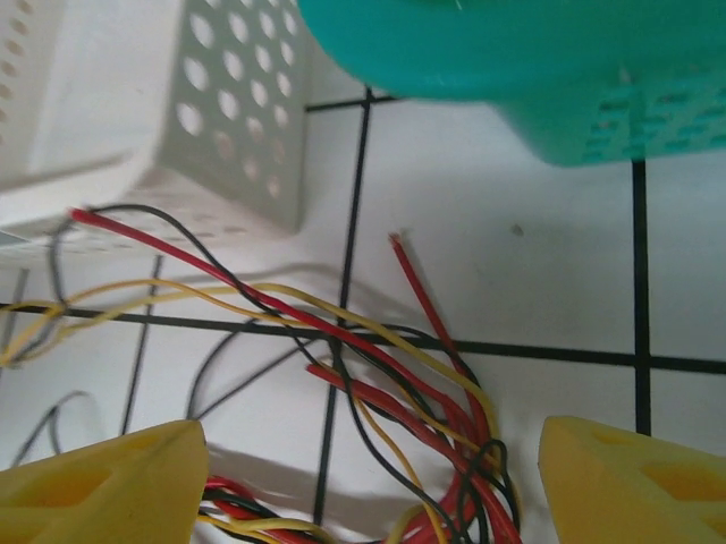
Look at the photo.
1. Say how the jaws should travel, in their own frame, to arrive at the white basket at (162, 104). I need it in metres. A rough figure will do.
Left by 0.05 metres, up by 0.06 metres and forward by 0.05 metres.
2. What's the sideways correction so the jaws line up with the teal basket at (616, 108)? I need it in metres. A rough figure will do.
Right by 0.05 metres.
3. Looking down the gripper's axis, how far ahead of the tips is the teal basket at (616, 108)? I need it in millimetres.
31 millimetres.
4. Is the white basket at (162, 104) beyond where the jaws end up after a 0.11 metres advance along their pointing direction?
Nope.
